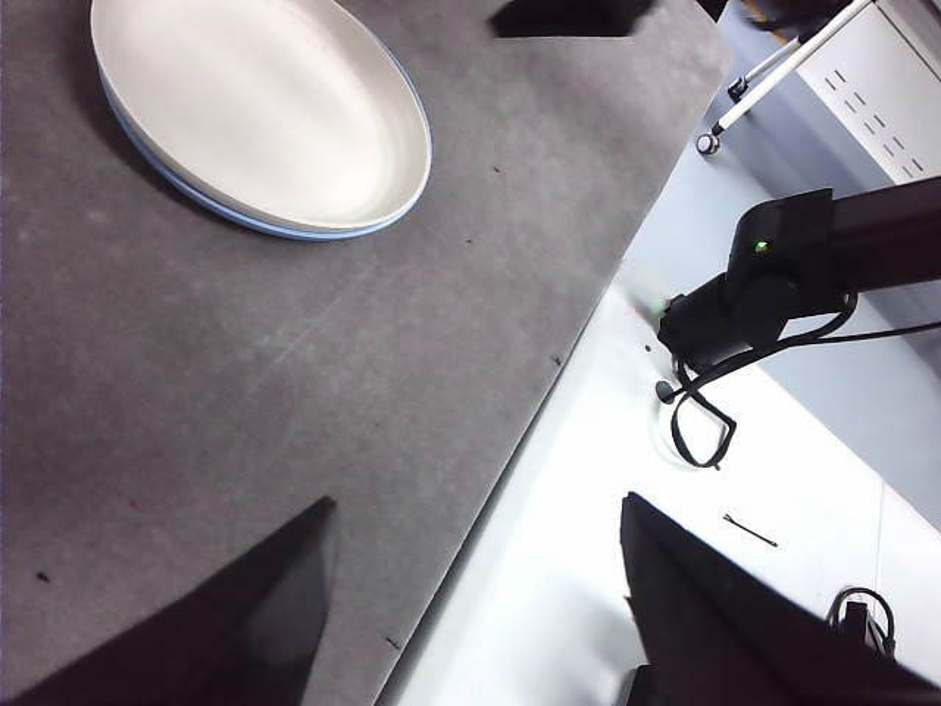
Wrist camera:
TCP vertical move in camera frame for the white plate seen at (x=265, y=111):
up
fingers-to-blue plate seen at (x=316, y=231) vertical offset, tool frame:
0.1 centimeters up
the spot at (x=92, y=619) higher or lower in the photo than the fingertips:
lower
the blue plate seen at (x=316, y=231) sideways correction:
9.7 centimeters left
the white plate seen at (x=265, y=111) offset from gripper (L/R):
13.6 centimeters left
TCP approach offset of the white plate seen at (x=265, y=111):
34.1 centimeters
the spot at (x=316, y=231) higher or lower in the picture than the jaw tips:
higher
